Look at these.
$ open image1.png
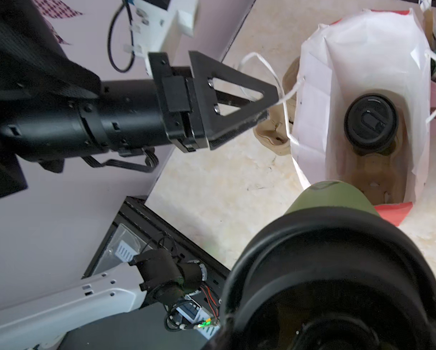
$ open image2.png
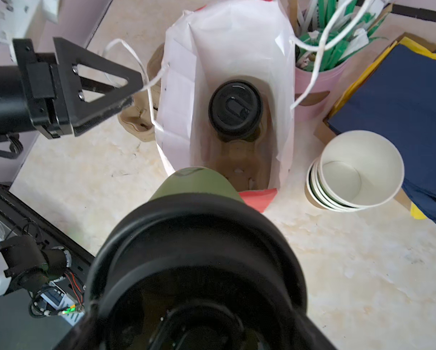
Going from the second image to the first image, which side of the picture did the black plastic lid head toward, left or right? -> right
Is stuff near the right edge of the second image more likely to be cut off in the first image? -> yes
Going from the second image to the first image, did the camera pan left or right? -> left
